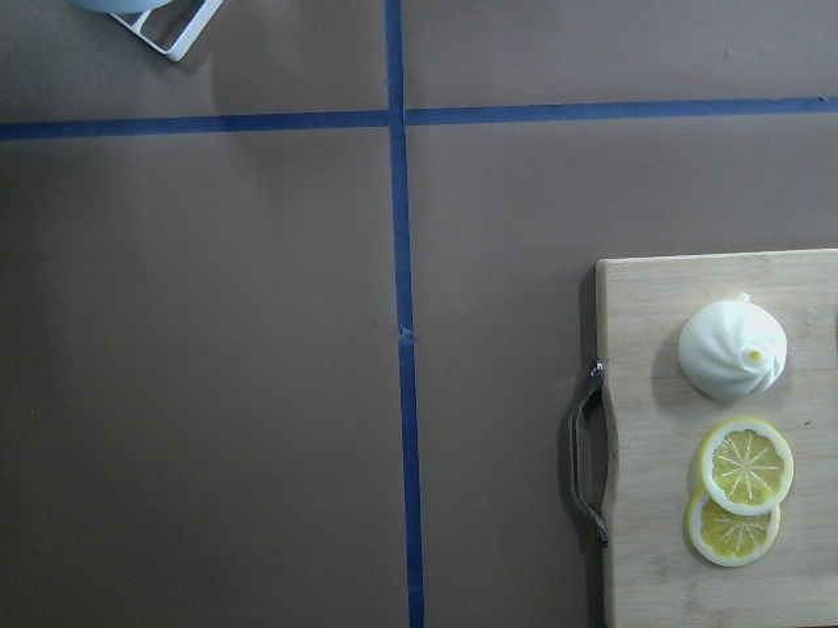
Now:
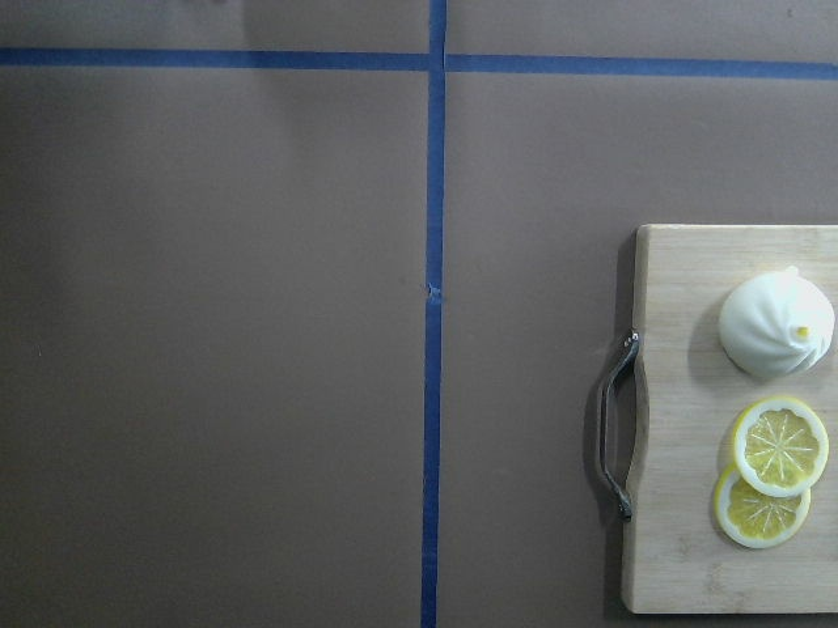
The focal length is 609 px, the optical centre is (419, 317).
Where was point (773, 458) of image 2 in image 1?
[740, 478]
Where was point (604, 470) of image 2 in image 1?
[579, 497]
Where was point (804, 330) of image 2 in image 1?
[756, 354]
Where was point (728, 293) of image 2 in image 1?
[685, 321]
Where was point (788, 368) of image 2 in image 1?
[746, 391]
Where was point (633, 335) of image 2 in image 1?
[597, 365]
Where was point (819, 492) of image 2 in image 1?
[788, 508]
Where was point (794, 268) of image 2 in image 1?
[745, 294]
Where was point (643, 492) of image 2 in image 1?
[618, 517]
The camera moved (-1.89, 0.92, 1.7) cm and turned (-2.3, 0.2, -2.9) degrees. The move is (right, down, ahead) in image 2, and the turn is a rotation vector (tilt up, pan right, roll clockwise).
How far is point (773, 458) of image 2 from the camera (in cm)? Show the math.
Match in image 1: (740, 478)
Lens distortion: small
With the camera's turn undone = (740, 478) rotated by (2.3, -0.2, 2.9) degrees = (726, 468)
Disparity in x = 726 − 773 = -47 px
Pixels from centre = 726 − 419 = 307 px
Depth = (focal length × move right − pixels from centre × move ahead) ÷ disparity = (609 × (-1.89) − 307 × 1.7) ÷ (-47) = (-1151.01 − 521.9) ÷ (-47) = -1672.91 ÷ (-47) = 35.6 cm
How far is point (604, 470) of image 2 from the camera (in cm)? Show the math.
Match in image 1: (579, 497)
Lens distortion: small
With the camera's turn undone = (579, 497) rotated by (2.3, -0.2, 2.9) degrees = (566, 478)
Disparity in x = 566 − 604 = -38 px
Pixels from centre = 566 − 419 = 147 px
Depth = (focal length × move right − pixels from centre × move ahead) ÷ disparity = (609 × (-1.89) − 147 × 1.7) ÷ (-38) = (-1151.01 − 249.9) ÷ (-38) = -1400.91 ÷ (-38) = 36.9 cm
